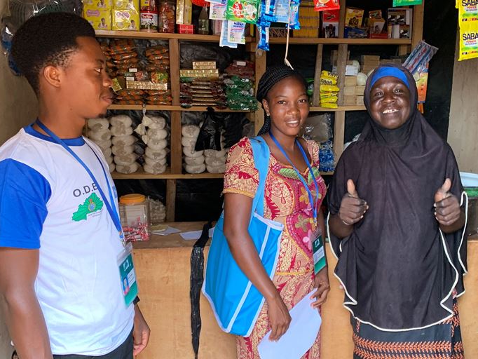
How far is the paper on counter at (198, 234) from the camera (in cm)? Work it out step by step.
Edge pixels: (179, 234), (213, 229)
Physical size: about 16.6 cm
Size in pixels = sqrt((213 - 179)^2 + (234 - 229)^2) = 34 px
Focal length: about 460 px
Distance from the camera = focal length * physical size / size in pixels = 460 * 16.6 / 34 = 224.6 cm
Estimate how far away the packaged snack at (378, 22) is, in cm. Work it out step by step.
Edge pixels: (376, 9), (377, 38)
Physical size: about 22.5 cm
Size in pixels = sqrt((377 - 376)^2 + (38 - 9)^2) = 29 px
Distance from the camera = focal length * physical size / size in pixels = 460 * 22.5 / 29 = 356.9 cm
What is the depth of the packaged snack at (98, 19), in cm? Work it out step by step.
Edge pixels: (82, 15), (110, 15)
Physical size: about 19.5 cm
Size in pixels = 110 - 82 = 28 px
Distance from the camera = focal length * physical size / size in pixels = 460 * 19.5 / 28 = 320.4 cm
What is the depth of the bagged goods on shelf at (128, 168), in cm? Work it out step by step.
Edge pixels: (115, 169), (139, 167)
Physical size: about 18.9 cm
Size in pixels = sqrt((139 - 115)^2 + (169 - 167)^2) = 24 px
Distance from the camera = focal length * physical size / size in pixels = 460 * 18.9 / 24 = 362.2 cm
